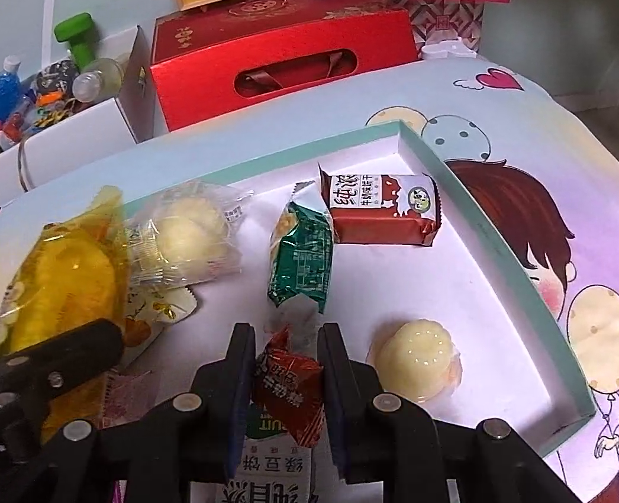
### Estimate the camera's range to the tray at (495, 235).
The depth is 18.5 cm.

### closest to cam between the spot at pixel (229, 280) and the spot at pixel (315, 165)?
It's the spot at pixel (229, 280).

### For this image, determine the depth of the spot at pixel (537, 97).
That's 29.4 cm.

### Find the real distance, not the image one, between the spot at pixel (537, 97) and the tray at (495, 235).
They're about 22.3 cm apart.

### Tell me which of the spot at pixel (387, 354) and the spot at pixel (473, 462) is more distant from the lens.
I'd go with the spot at pixel (387, 354).

